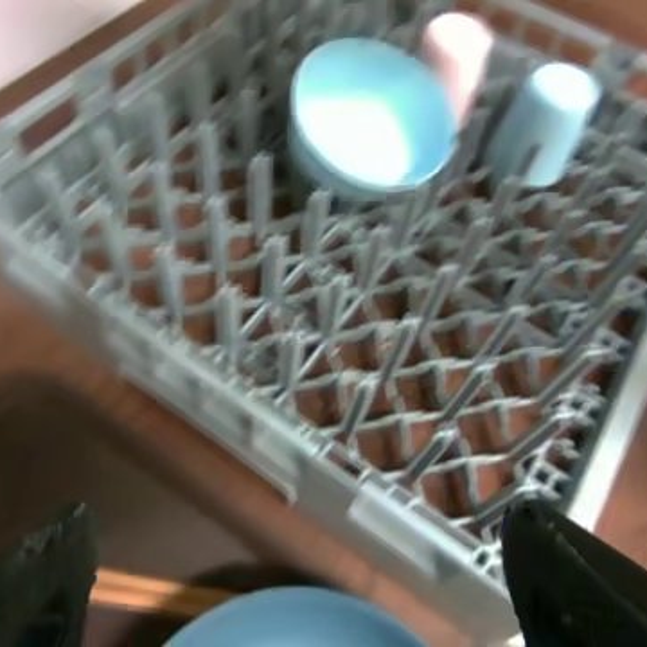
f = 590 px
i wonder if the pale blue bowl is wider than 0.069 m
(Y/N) Y
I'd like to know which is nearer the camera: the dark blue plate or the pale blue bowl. the dark blue plate
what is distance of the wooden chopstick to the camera roughly 0.358 m
